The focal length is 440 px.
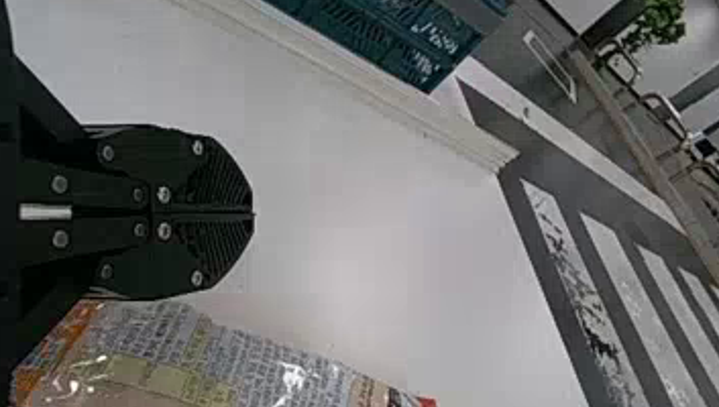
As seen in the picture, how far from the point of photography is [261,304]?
0.292 meters

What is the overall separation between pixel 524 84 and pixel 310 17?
429.2 centimetres

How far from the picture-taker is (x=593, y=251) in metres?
2.927

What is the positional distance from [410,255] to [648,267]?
392.2 cm

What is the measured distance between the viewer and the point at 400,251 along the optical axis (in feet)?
1.338

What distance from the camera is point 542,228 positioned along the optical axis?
8.489 ft

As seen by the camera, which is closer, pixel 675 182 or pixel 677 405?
pixel 677 405

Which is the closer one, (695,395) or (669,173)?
(695,395)

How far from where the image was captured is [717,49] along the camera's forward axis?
990.1cm

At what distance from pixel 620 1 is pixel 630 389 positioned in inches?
376.76

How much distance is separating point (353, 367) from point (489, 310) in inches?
7.51

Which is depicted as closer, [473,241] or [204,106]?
[204,106]

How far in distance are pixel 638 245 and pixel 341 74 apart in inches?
159.86

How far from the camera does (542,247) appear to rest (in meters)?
2.451

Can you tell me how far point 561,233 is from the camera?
2.746 metres

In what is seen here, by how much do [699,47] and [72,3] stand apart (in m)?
12.894

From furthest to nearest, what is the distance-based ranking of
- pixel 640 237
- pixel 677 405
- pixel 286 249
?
pixel 640 237, pixel 677 405, pixel 286 249

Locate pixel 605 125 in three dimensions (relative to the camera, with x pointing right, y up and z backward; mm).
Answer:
(3499, 1114, -6043)

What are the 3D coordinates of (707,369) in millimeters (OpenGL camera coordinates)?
(2570, -1229, -3049)

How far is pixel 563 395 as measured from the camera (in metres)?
0.429

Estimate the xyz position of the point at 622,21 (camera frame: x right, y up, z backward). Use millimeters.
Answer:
(5603, 3894, -9056)

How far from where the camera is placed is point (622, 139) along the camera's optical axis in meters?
6.285

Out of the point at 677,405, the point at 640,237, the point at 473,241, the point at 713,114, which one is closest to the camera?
the point at 473,241
